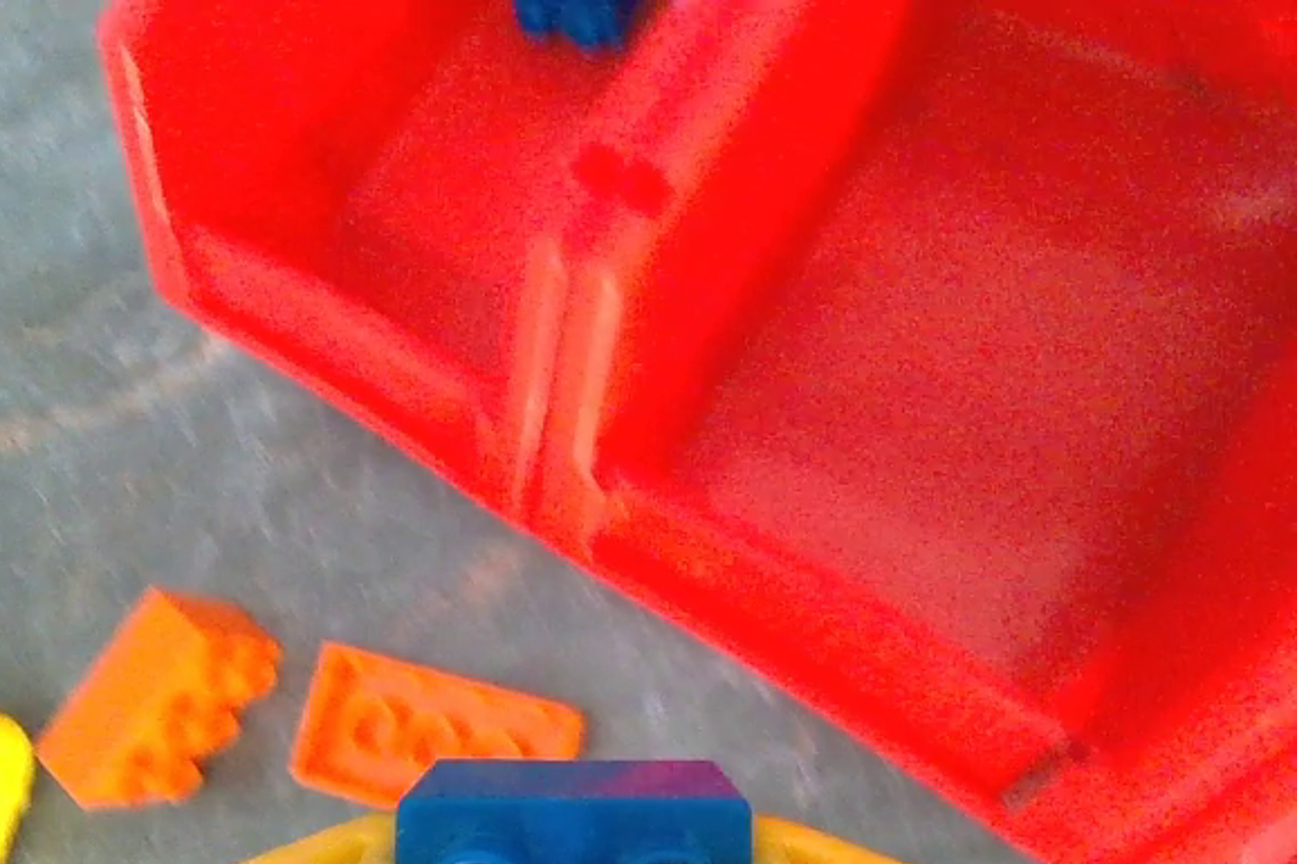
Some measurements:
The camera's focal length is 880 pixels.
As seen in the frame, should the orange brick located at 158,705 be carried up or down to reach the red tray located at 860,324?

up

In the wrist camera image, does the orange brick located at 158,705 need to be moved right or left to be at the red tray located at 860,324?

right

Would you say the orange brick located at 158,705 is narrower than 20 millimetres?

no

